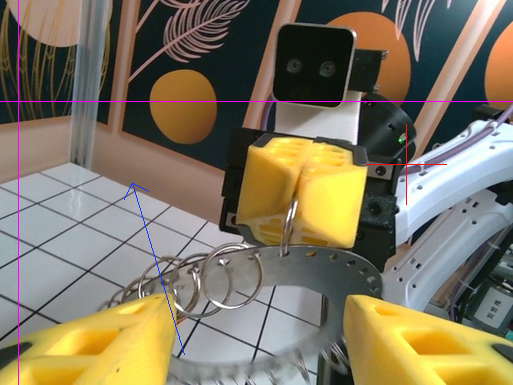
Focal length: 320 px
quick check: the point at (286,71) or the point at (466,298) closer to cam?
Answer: The point at (286,71)
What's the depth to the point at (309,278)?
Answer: 0.132 meters
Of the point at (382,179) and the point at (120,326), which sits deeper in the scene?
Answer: The point at (382,179)
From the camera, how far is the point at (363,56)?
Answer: 0.172 meters
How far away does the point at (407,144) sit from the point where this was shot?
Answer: 0.248 meters
